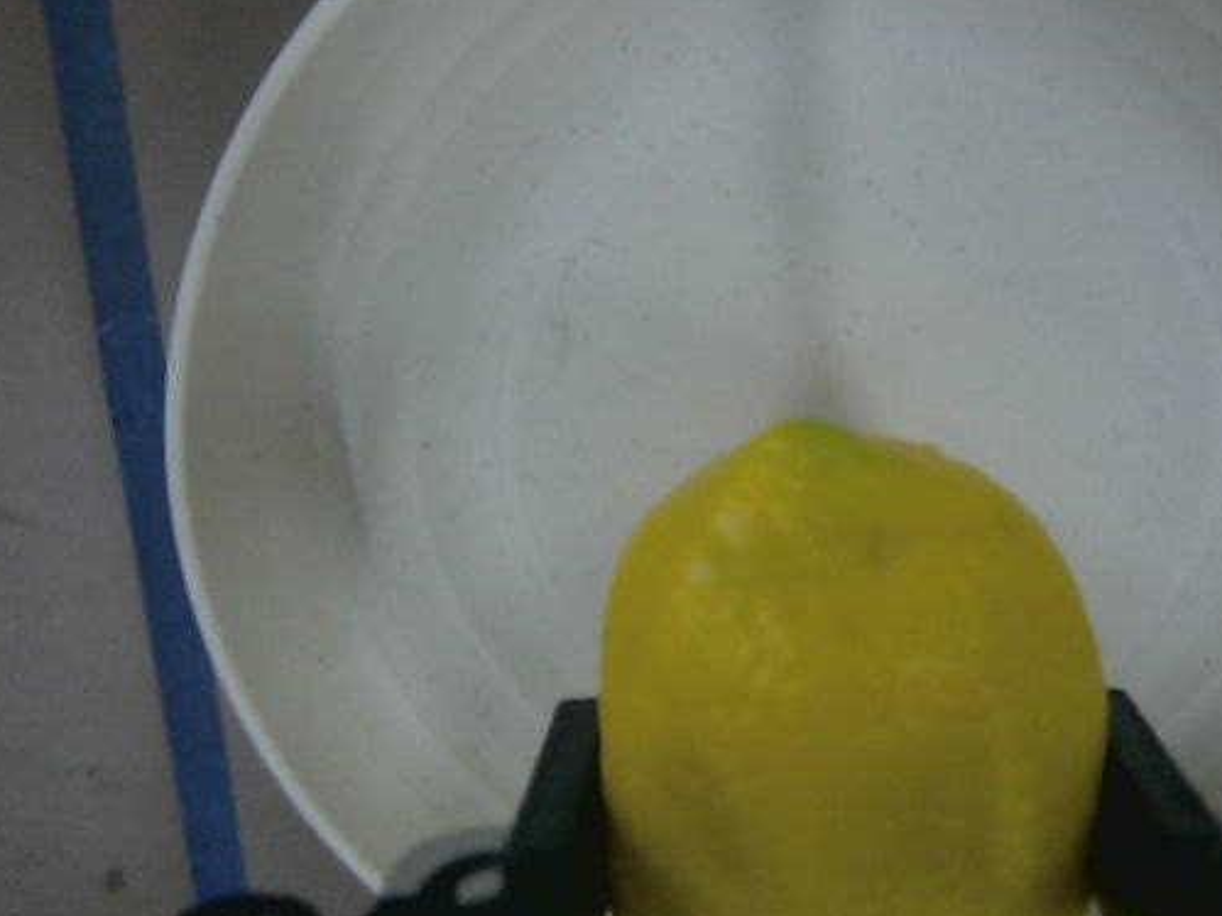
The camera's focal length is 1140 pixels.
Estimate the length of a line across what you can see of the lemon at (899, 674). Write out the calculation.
Actual size ≈ 6.0 cm
Endpoints: (603, 674), (1100, 674)
Size in the image = 1100 - 603 = 497 px
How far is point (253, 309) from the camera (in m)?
0.16
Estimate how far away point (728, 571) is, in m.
0.13
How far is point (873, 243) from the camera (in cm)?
17.3
